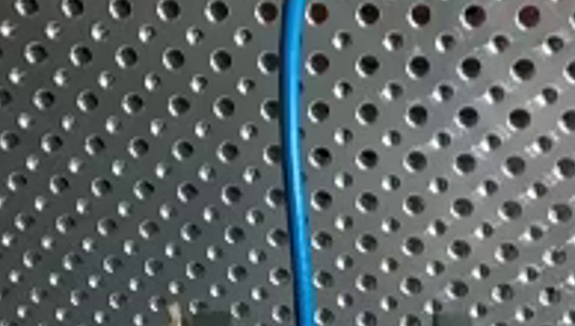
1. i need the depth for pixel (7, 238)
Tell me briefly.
About 42.8 cm from the camera.
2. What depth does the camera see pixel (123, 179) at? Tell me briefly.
Roughly 40.0 cm.
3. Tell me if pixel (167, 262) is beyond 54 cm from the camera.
no
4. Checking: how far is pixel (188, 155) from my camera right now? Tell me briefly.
39.2 cm or so.
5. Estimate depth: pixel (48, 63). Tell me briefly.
Estimated at 38.5 cm.
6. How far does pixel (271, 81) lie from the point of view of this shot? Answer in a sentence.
I'd estimate 36.7 cm.
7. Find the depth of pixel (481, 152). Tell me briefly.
Close to 36.1 cm.
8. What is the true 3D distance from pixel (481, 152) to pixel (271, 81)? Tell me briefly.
About 9.0 cm.
